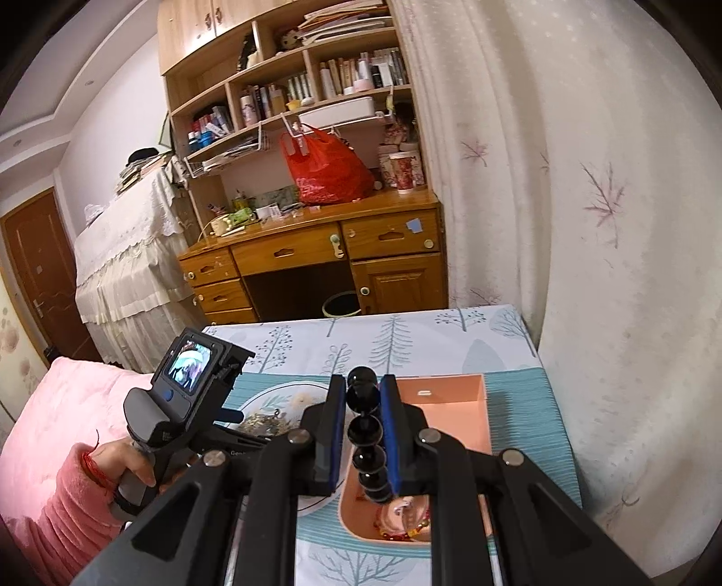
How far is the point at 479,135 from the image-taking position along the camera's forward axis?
17.21 inches

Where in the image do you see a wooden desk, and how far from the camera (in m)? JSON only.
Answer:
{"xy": [316, 252], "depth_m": 0.996}

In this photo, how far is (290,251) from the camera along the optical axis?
1.009m

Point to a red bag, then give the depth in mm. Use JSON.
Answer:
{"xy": [325, 171], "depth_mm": 942}

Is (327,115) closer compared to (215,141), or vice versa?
(327,115)

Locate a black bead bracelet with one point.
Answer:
[367,446]

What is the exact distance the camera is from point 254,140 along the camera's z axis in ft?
3.290

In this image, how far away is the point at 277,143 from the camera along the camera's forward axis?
1.116 meters

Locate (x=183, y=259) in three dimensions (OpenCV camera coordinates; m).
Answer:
(-0.838, -0.237, 1.086)

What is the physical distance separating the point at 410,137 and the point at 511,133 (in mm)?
945

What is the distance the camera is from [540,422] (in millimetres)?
245

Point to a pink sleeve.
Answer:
(63, 518)

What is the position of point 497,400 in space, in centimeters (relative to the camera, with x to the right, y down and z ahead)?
(16.0, 10.7, 28.9)

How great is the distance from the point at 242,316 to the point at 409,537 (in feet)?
4.009

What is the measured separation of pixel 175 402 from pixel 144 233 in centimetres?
138.0

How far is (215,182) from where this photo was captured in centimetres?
130.6

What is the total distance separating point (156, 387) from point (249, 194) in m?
1.475

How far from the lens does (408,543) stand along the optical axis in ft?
0.493

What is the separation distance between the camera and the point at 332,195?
3.381ft

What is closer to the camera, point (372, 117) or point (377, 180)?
point (372, 117)

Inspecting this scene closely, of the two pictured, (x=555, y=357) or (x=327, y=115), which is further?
(x=327, y=115)
